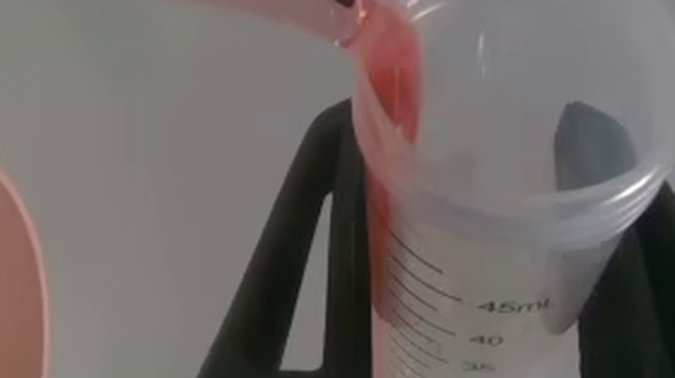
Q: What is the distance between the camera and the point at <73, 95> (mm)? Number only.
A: 304
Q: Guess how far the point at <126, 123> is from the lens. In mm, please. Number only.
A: 306
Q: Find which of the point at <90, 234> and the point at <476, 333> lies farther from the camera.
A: point at <90, 234>
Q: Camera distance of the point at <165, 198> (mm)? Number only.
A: 314
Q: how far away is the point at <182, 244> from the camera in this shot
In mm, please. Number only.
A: 319
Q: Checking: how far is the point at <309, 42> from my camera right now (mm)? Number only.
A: 291
